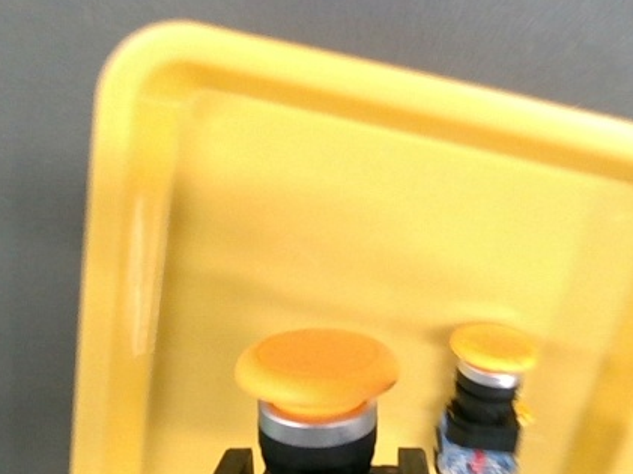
Determine whether the yellow button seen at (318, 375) is down or up from the yellow tray seen at (280, 187) in the image.
A: up B: down
B
Is the yellow button too wide for gripper fingers that max out at 0.06 meters?
A: Yes B: No
B
Depth check: is the yellow button closer to or farther from the camera than the yellow tray seen at (280, 187) is? Select closer or farther.
A: closer B: farther
A
